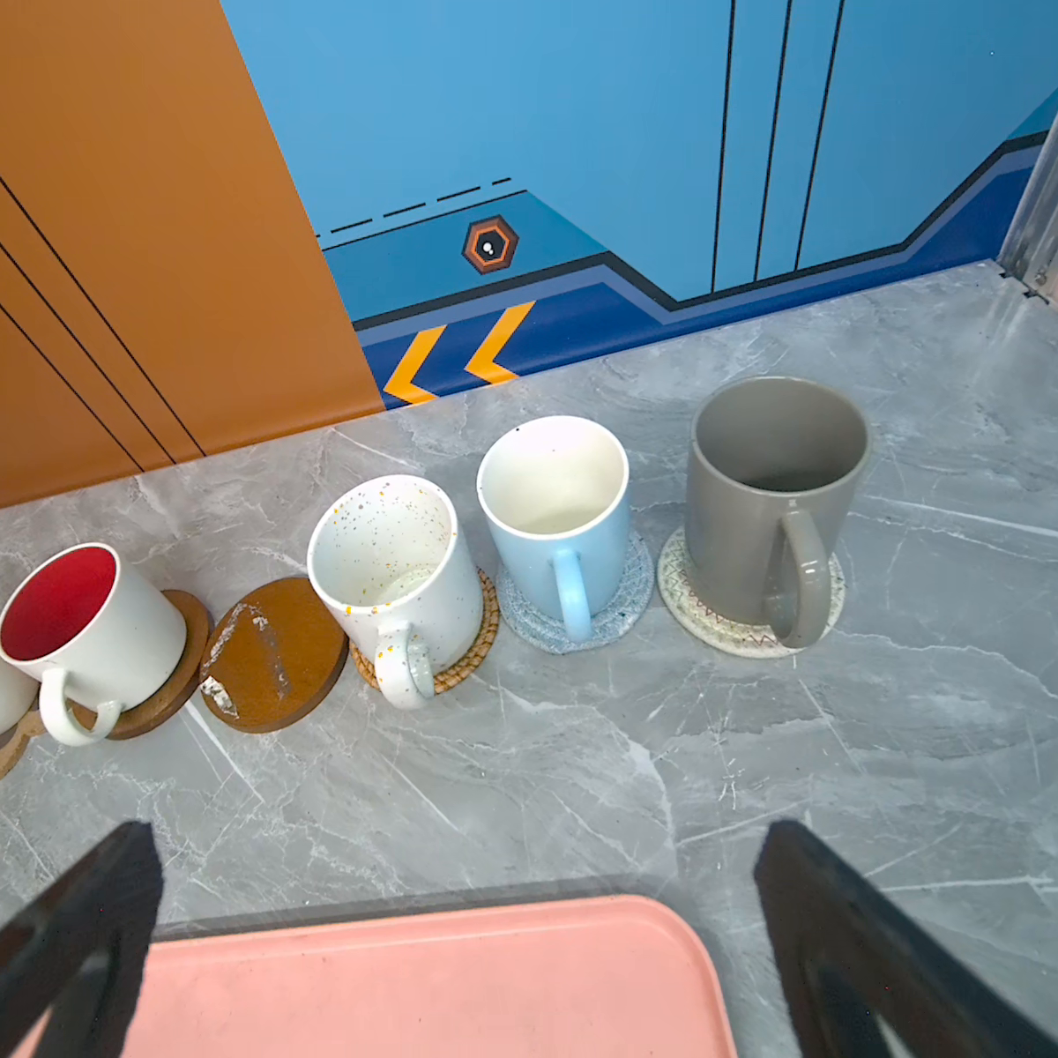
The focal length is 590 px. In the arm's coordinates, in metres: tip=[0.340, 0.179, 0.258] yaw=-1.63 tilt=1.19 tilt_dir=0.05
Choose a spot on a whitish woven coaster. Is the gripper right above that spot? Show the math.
Whitish woven coaster: pixel (687, 600)
Where the gripper would land: (597, 984)
Gap right in the image: about 0.083 m
Gap up in the image: about 0.180 m
Image right, in the arm's axes = (cos(yaw), sin(yaw)) = (cos(-1.63), sin(-1.63)) = (-0.059, -0.998)
Image up, in the arm's axes = (-sin(yaw), cos(yaw)) = (0.998, -0.059)
Move = gap right * image right + gap up * image up = 0.083 * (-0.059, -0.998) + 0.180 * (0.998, -0.059) = (0.175, -0.093) m
Goal = tip + move = (0.340, 0.179) + (0.175, -0.093) = (0.515, 0.086) m
Distance to move = sqrt(0.175^2 + (-0.093)^2) = 0.198 m
Lined up (within 0.02 m)? 0.198 >= 0.02, so no
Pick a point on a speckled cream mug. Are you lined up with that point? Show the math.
Speckled cream mug: pixel (391, 567)
Where the gripper would land: (597, 984)
Gap right in the image: about -0.108 m
Gap up in the image: about 0.222 m
Image right, in the arm's axes = (cos(yaw), sin(yaw)) = (cos(-1.63), sin(-1.63)) = (-0.059, -0.998)
Image up, in the arm's axes = (-sin(yaw), cos(yaw)) = (0.998, -0.059)
Move = gap right * image right + gap up * image up = -0.108 * (-0.059, -0.998) + 0.222 * (0.998, -0.059) = (0.228, 0.095) m
Goal = tip + move = (0.340, 0.179) + (0.228, 0.095) = (0.568, 0.274) m
Distance to move = sqrt(0.228^2 + 0.095^2) = 0.247 m
Lined up (within 0.02 m)? 0.247 >= 0.02, so no
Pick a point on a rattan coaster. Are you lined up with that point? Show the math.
Rattan coaster: pixel (470, 659)
Where the gripper would land: (597, 984)
Gap right in the image: about -0.059 m
Gap up in the image: about 0.162 m
Image right, in the arm's axes = (cos(yaw), sin(yaw)) = (cos(-1.63), sin(-1.63)) = (-0.059, -0.998)
Image up, in the arm's axes = (-sin(yaw), cos(yaw)) = (0.998, -0.059)
Move = gap right * image right + gap up * image up = -0.059 * (-0.059, -0.998) + 0.162 * (0.998, -0.059) = (0.165, 0.049) m
Goal = tip + move = (0.340, 0.179) + (0.165, 0.049) = (0.505, 0.228) m
Distance to move = sqrt(0.165^2 + 0.049^2) = 0.172 m
Lined up (within 0.02 m)? 0.172 >= 0.02, so no
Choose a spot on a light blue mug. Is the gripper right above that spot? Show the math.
Light blue mug: pixel (555, 512)
Where the gripper would land: (597, 984)
Gap right in the image: about 0.012 m, after correcting for the viewing angle (in raw pixels, the point is left of the landing spot)
Gap up in the image: about 0.226 m
Image right, in the arm's axes = (cos(yaw), sin(yaw)) = (cos(-1.63), sin(-1.63)) = (-0.059, -0.998)
Image up, in the arm's axes = (-sin(yaw), cos(yaw)) = (0.998, -0.059)
Move = gap right * image right + gap up * image up = 0.012 * (-0.059, -0.998) + 0.226 * (0.998, -0.059) = (0.225, -0.025) m
Goal = tip + move = (0.340, 0.179) + (0.225, -0.025) = (0.565, 0.154) m
Distance to move = sqrt(0.225^2 + (-0.025)^2) = 0.226 m
Lined up (within 0.02 m)? 0.226 >= 0.02, so no
